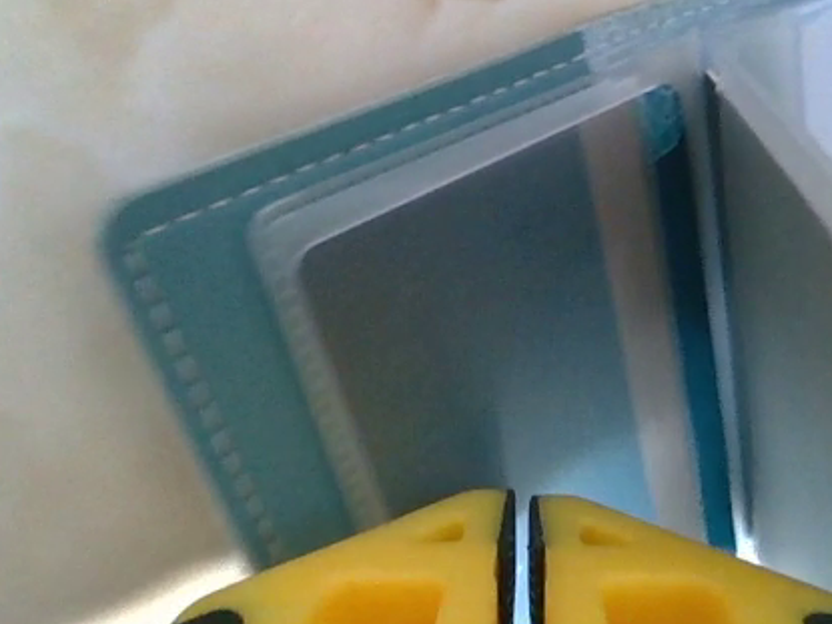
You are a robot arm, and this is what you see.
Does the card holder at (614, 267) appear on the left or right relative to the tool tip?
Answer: right
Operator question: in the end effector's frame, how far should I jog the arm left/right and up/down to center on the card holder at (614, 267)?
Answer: 0.5 in right; 0.9 in up
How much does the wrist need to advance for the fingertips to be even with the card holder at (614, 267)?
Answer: 1.0 in
